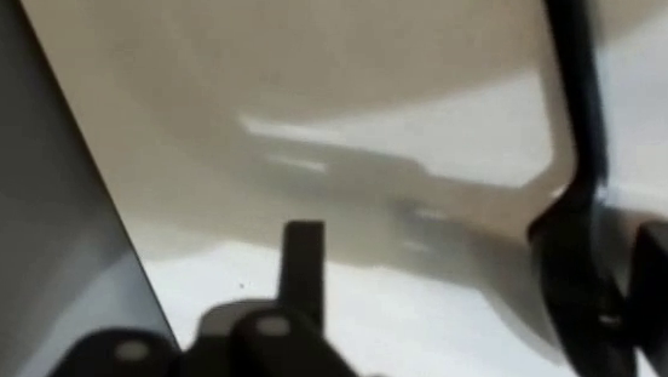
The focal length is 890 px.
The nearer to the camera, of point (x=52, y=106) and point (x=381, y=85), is point (x=381, y=85).
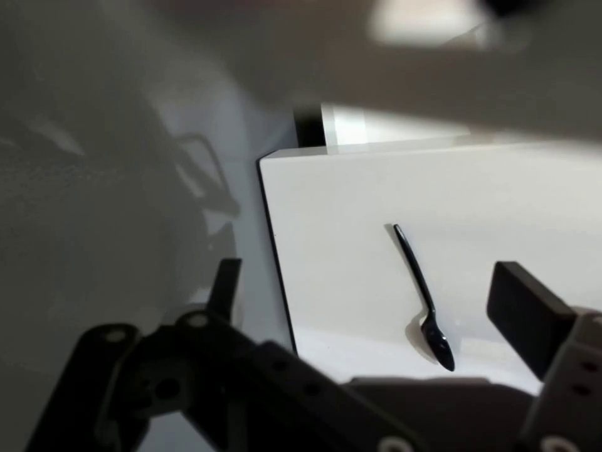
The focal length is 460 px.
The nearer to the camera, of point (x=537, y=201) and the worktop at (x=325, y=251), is point (x=537, y=201).
